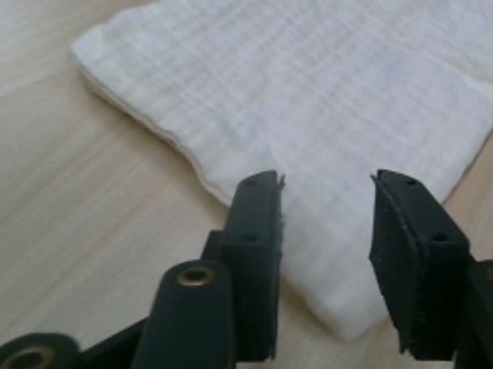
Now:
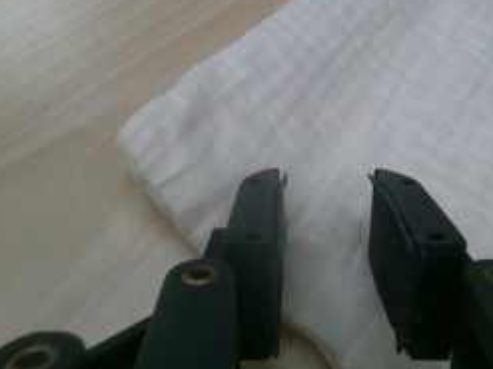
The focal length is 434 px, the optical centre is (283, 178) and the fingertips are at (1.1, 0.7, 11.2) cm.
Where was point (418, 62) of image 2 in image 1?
[303, 15]
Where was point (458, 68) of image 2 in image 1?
[330, 27]
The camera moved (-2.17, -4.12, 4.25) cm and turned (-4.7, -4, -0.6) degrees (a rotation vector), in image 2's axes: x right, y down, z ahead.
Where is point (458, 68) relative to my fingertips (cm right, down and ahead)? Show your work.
Match in image 1: (330, 27)
Lens distortion: small
With the camera's turn undone = (330, 27) rotated by (4.7, 4, 0.6) degrees = (365, -15)
Parallax in x = 365 - 458 = -93 px
Pixels from centre = 365 - 283 = 82 px
Depth = (focal length * move right - pixels from centre * move ahead) / parallax = (434 * (-2.17) - 82 * 4.25) / (-93) = (-941.78 - 348.5) / (-93) = -1290.28 / (-93) = 13.9 cm
Right of the camera = (x - centre x) * depth / focal length = (458 - 283) * 13.9 / 434 = 5.6 cm
Down from the camera = (y - centre y) * depth / focal length = (68 - 178) * 13.9 / 434 = -3.5 cm
Offset = (right, down, depth) - fingertips = (5.6, -3.5, 13.9) - (1.1, 0.7, 11.2) = (4.5, -4.2, 2.7) cm
Is that point where the fingertips would close? no
